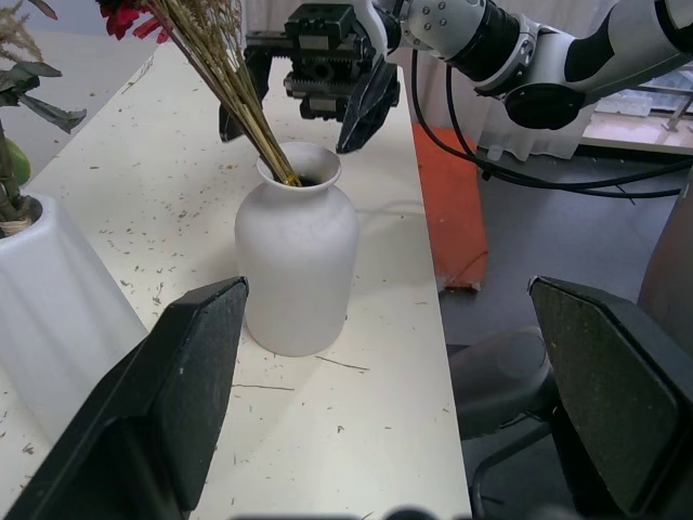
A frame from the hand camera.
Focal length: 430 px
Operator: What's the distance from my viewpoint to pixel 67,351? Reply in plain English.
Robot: The distance between the camera and pixel 67,351 comes out to 20.3cm.
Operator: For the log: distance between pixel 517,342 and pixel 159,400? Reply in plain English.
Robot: Going straight from pixel 517,342 to pixel 159,400 covers 46.3cm.
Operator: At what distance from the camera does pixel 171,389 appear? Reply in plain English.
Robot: The depth at pixel 171,389 is 6.3cm.
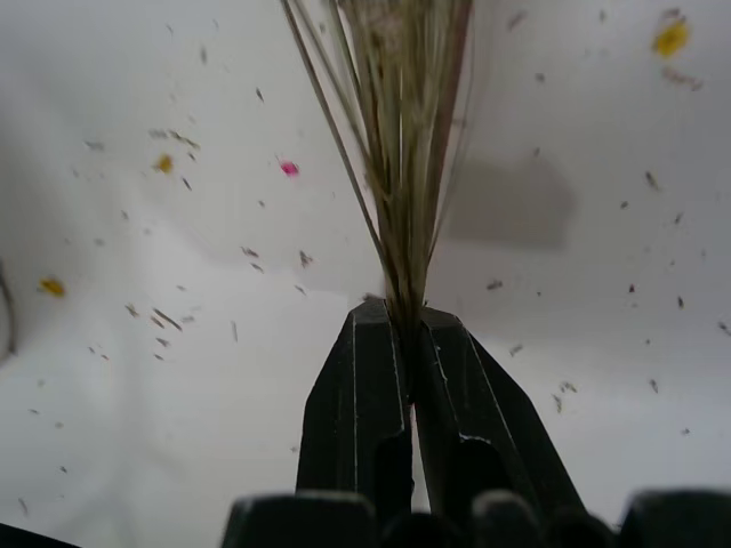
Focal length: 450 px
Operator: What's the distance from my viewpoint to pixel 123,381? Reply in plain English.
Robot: The distance between the camera and pixel 123,381 comes out to 14.3cm.
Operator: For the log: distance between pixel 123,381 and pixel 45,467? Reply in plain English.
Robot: Going straight from pixel 123,381 to pixel 45,467 covers 6.1cm.
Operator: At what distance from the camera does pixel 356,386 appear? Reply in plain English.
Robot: The depth at pixel 356,386 is 6.9cm.
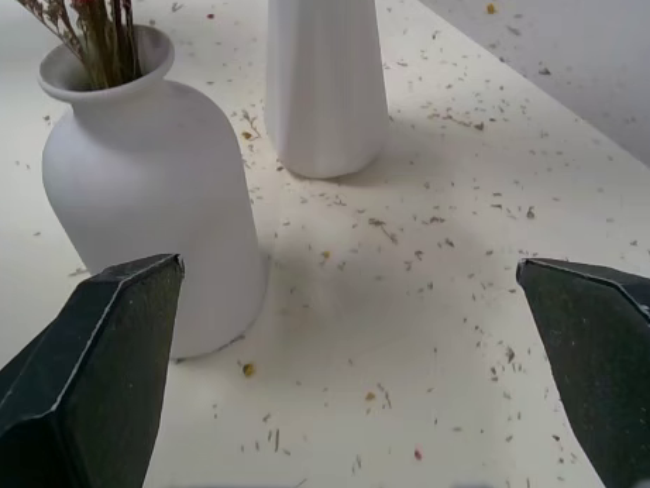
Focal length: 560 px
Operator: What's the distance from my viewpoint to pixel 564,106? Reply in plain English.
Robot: The distance between the camera and pixel 564,106 comes out to 38.6cm.
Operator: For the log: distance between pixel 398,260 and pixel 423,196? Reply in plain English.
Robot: Going straight from pixel 398,260 to pixel 423,196 covers 5.1cm.
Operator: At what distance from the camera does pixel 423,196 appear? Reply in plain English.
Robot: The depth at pixel 423,196 is 32.8cm.
